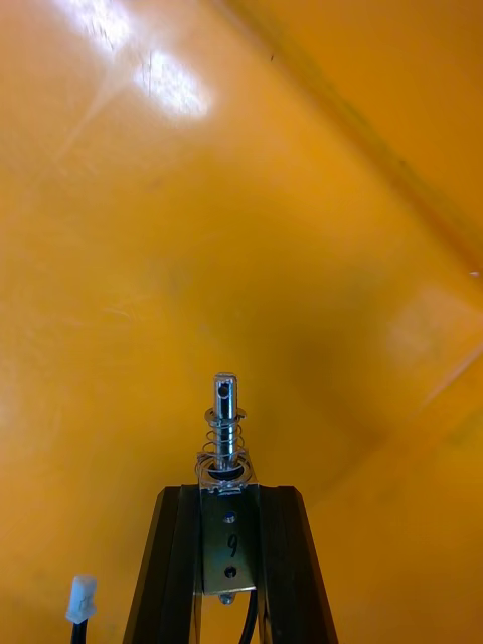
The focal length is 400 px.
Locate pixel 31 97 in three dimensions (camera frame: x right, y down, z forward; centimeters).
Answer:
(-5.5, -6.0, 10.8)

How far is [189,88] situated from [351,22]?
49 millimetres

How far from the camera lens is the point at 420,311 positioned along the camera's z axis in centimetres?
13.9

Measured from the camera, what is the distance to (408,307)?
5.44 inches

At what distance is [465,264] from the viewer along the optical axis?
5.29 inches

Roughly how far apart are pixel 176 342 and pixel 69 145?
68mm

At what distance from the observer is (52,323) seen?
0.421ft

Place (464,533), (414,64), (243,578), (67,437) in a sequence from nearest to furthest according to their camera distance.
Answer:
(243,578) < (414,64) < (67,437) < (464,533)

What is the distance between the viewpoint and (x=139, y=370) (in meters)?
0.14

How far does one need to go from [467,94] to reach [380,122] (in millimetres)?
27

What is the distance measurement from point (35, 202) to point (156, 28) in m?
0.06

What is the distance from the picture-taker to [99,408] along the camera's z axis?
0.14m

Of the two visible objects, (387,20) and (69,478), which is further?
(69,478)

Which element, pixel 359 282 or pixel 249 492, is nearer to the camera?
pixel 249 492

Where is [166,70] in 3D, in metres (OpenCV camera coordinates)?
(-0.018, -0.067, 0.109)

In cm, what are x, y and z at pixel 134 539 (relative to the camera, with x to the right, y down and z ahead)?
(-3.9, 9.2, 15.8)

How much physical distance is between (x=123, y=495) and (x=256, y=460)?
0.05 meters

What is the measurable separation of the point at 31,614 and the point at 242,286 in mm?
167

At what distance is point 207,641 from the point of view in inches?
6.45

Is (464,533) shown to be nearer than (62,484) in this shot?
No

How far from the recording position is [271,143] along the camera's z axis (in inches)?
4.64

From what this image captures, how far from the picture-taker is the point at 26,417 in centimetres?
13.7

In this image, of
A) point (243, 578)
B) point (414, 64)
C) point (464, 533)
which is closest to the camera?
point (243, 578)
